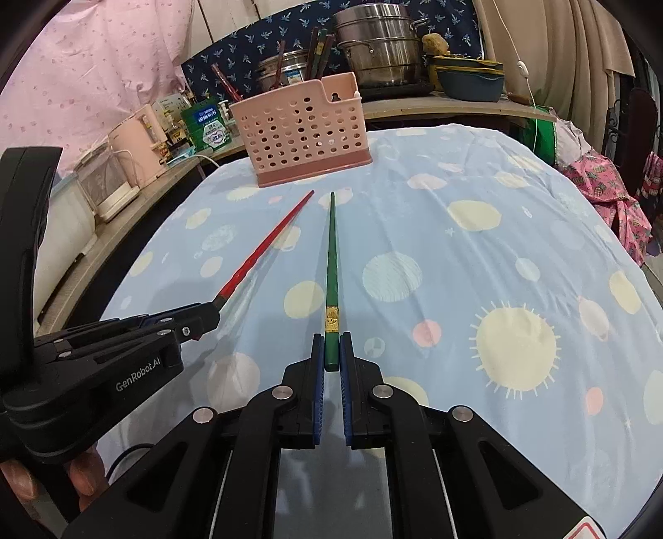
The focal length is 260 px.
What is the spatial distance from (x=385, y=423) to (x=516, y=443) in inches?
4.00

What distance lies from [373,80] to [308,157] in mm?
585

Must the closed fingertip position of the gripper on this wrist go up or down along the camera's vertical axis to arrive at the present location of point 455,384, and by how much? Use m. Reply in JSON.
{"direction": "down", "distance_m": 0.025}

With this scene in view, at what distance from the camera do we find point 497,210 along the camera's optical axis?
218 mm

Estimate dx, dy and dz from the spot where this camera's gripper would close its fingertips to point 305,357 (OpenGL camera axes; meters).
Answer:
(-0.020, -0.016, -0.036)

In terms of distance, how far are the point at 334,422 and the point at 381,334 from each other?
64 millimetres

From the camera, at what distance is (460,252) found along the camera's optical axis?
0.19 m

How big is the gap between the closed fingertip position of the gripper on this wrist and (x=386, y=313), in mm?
59

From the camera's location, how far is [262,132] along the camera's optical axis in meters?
0.32

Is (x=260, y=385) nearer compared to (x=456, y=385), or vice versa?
(x=456, y=385)

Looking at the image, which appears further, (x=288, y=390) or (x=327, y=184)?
(x=327, y=184)

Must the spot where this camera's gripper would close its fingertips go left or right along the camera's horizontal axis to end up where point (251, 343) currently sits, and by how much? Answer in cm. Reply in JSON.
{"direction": "left", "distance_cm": 6.3}

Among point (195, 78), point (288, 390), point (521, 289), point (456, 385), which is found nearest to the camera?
point (288, 390)

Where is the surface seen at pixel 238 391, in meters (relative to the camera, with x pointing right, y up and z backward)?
(-0.066, -0.078, -0.156)

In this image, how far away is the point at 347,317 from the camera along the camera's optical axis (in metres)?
0.18

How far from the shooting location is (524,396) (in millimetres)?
108

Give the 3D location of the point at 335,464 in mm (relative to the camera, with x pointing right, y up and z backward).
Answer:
(1, -101, -113)

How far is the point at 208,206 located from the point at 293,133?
0.600 ft

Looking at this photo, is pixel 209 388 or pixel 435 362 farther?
pixel 209 388

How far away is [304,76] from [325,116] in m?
0.66

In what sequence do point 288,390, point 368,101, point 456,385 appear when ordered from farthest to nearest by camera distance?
1. point 368,101
2. point 456,385
3. point 288,390

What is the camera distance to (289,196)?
32.7cm

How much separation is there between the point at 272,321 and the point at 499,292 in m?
0.17

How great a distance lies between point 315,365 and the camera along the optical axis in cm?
9.2

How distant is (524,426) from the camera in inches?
3.78

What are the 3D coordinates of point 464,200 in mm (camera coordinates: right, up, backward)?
(140, 83, -239)

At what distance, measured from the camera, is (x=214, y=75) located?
2.957ft
